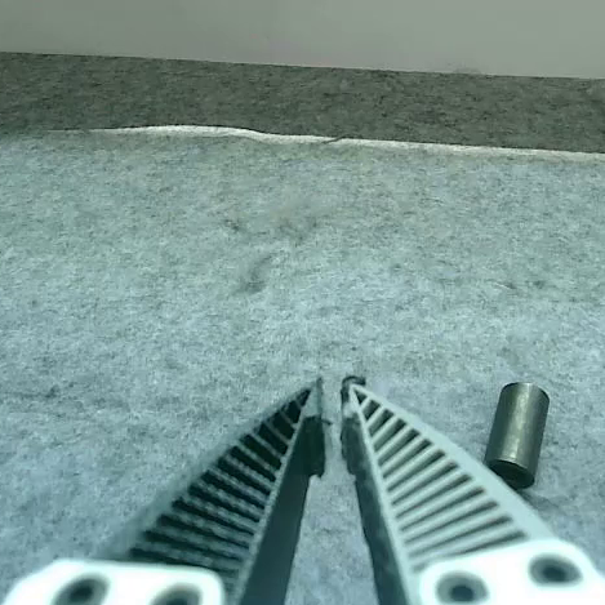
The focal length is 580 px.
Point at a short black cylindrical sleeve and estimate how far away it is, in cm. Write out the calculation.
Location: (519, 435)
Endpoints: (492, 430), (542, 440)
Apparent span = sqrt((542 - 492)^2 + (440 - 430)^2) = 51 px
Real span ≈ 1.7 cm
Depth = focal length * real span / apparent span = 580 * 1.7 / 51 = 19.3 cm
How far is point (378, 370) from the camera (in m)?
0.23
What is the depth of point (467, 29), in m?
0.40
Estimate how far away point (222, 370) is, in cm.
23.6
